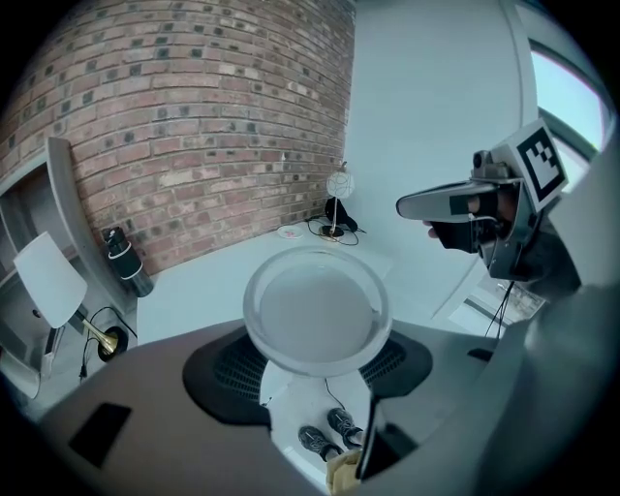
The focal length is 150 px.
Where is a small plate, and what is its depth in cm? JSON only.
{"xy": [287, 232], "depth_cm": 80.4}
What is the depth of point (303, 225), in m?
0.91
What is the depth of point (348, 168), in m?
0.96
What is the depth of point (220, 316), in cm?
36.5
